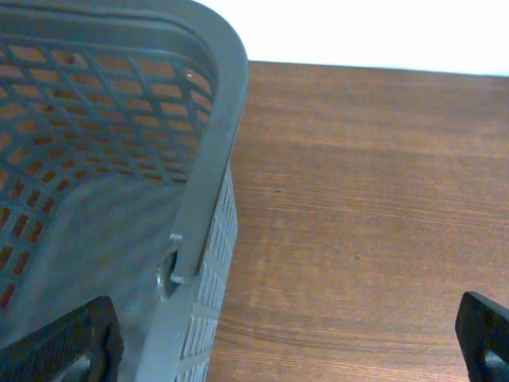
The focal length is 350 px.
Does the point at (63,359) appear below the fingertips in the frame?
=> yes
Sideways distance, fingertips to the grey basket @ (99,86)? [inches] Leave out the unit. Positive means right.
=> -6.4
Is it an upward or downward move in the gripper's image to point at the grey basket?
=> up
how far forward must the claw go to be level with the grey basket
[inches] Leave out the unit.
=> 9.0
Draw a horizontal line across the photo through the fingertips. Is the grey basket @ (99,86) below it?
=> no
